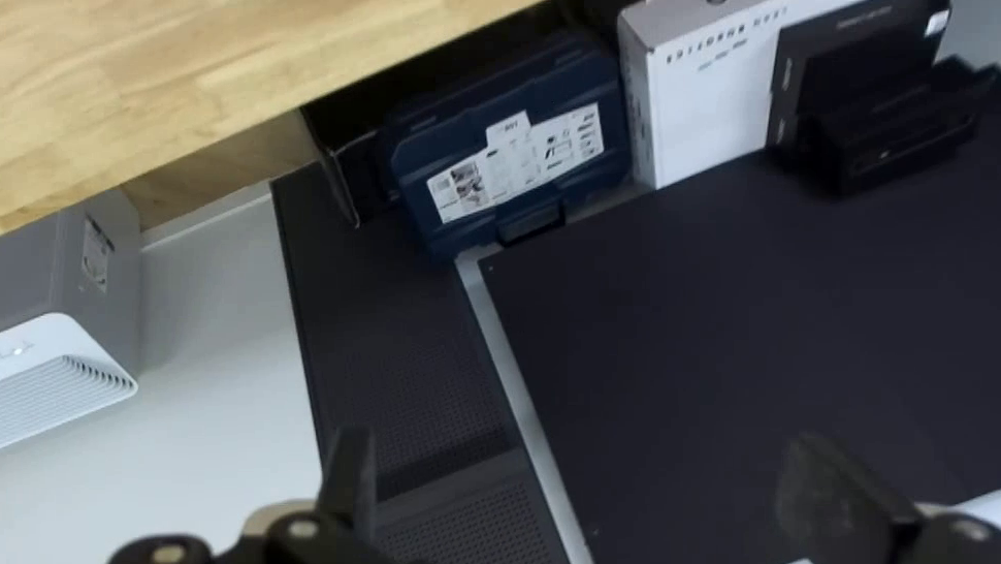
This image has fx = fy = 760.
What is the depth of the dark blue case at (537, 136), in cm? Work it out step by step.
Real size ≈ 38.0 cm
Opposite edges: (403, 200), (622, 97)
Size in the image = √((622 − 403)² + (200 − 97)²) = 242 px
Depth = focal length × real size / size in the image = 760 × 38.0 / 242 = 119.3 cm
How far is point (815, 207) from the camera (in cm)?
115.6
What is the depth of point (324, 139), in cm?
122.2
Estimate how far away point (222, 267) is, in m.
1.577
